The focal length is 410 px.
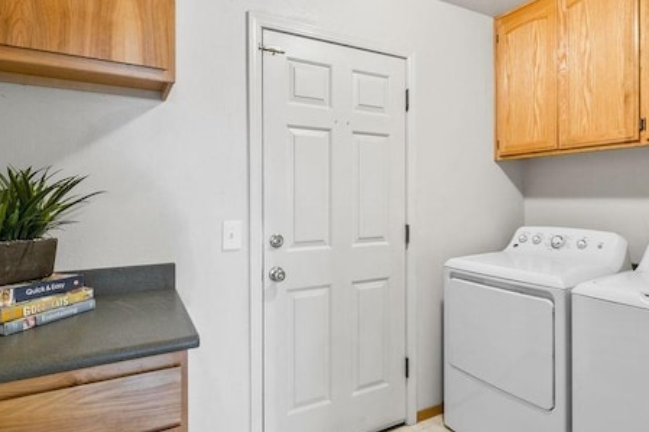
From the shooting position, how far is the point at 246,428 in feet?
6.15

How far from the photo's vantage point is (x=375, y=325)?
215cm

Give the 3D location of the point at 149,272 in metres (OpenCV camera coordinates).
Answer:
(-0.66, 0.21, 1.65)

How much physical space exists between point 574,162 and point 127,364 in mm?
2461

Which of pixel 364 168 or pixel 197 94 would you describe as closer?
pixel 197 94

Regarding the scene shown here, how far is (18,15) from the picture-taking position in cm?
117

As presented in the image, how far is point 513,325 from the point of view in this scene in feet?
5.82

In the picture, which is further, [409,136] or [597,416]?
[409,136]

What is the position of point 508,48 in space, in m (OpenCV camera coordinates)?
(1.12, -1.02, 2.34)

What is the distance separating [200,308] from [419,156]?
134 cm

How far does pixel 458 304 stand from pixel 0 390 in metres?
1.76

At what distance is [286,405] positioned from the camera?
196 centimetres

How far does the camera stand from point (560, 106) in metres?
2.04

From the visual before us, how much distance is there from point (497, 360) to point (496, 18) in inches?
78.9

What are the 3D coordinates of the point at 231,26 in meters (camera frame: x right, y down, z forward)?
(-0.39, -0.81, 1.75)

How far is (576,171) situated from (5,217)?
2.66 metres

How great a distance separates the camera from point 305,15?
6.19 ft

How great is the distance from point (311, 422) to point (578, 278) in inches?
54.4

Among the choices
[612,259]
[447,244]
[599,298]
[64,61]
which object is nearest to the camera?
[64,61]

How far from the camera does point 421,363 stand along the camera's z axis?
7.56 feet

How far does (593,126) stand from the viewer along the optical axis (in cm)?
189

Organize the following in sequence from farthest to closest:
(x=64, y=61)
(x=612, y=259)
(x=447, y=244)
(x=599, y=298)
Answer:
(x=447, y=244), (x=612, y=259), (x=599, y=298), (x=64, y=61)
